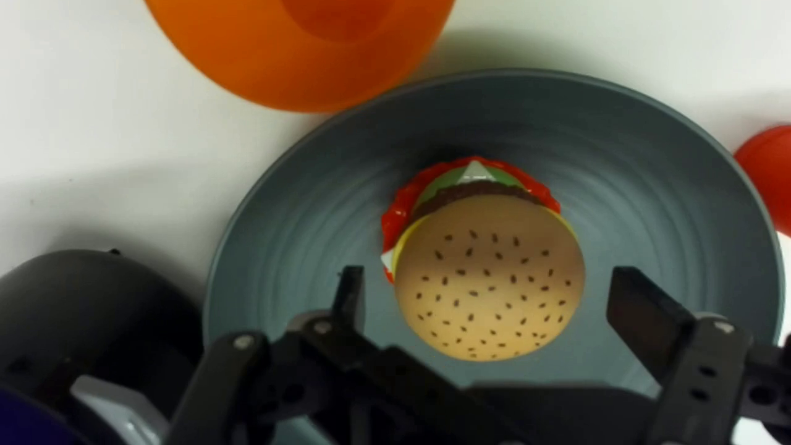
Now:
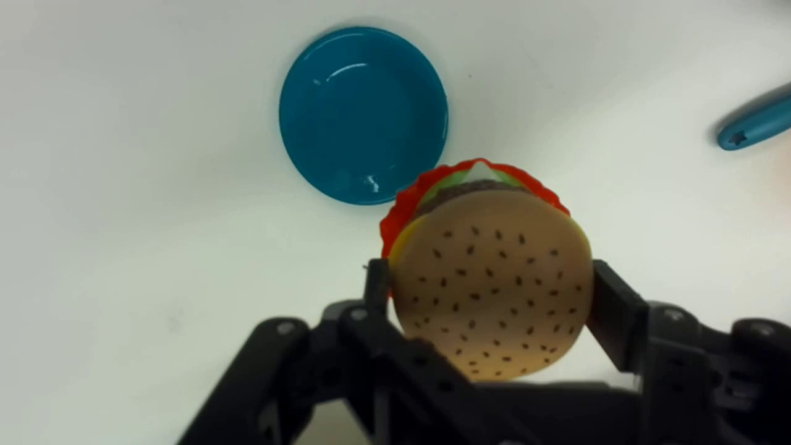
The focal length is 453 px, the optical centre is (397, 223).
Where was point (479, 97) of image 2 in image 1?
out of view
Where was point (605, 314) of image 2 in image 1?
on the gripper
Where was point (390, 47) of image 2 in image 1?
out of view
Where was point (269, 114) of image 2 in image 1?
out of view
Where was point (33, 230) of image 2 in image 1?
out of view
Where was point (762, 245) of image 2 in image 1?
[147, 35]
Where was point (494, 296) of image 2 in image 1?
moved
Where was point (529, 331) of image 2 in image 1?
moved
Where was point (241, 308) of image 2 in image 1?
out of view
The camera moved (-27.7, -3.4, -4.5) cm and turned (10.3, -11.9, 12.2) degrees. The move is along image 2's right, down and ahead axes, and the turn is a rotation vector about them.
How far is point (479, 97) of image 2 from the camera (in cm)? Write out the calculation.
In image 1: out of view, so can't triangulate
Depth ≈ 25.6 cm
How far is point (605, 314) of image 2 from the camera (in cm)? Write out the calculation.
In image 1: it moves with the camera, so can't triangulate
Depth ≈ 14.2 cm
